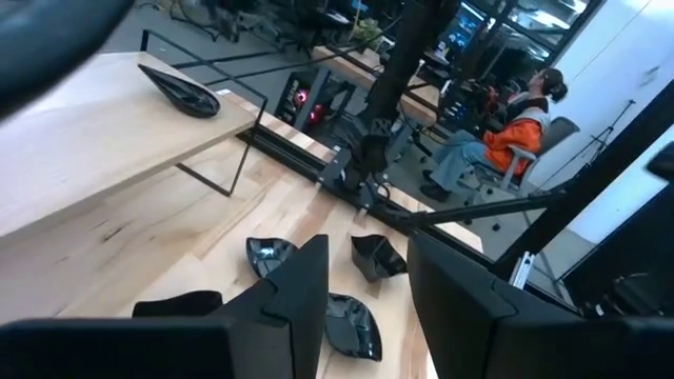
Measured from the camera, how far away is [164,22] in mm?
3340

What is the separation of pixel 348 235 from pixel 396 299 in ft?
0.475

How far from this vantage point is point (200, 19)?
12.189 feet

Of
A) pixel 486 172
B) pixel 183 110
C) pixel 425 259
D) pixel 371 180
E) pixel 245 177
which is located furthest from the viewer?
pixel 486 172

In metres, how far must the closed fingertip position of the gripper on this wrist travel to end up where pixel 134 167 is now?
0.273

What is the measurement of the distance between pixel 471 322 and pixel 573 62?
4509 millimetres

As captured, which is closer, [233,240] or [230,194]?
[233,240]

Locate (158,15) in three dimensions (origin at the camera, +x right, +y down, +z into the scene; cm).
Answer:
(-183.3, -180.4, 342.5)

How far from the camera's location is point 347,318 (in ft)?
1.422

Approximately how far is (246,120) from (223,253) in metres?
0.185

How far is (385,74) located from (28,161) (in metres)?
0.491

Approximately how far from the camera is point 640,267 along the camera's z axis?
7.491 ft

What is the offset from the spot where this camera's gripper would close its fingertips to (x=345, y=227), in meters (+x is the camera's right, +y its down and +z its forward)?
(0.003, 0.047, 0.532)

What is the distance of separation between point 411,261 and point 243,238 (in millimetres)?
433

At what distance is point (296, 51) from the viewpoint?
4.347 meters

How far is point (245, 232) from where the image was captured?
1.685 feet

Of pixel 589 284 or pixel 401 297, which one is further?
pixel 589 284

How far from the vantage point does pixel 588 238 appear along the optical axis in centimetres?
339.8

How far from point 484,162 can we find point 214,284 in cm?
239.7

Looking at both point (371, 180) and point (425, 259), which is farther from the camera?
point (371, 180)

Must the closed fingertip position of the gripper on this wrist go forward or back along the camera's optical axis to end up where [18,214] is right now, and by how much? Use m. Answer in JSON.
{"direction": "forward", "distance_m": 0.109}

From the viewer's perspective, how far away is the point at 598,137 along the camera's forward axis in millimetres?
3718

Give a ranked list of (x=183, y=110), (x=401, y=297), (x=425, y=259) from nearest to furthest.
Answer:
1. (x=425, y=259)
2. (x=183, y=110)
3. (x=401, y=297)

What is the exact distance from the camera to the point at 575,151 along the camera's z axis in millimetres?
3809

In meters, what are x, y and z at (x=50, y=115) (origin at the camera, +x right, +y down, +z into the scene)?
(-0.260, -0.070, 0.303)

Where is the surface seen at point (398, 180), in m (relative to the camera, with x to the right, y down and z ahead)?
(0.477, -0.099, 2.743)

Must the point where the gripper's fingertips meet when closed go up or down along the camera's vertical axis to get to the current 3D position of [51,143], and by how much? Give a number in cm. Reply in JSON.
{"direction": "up", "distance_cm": 6.0}
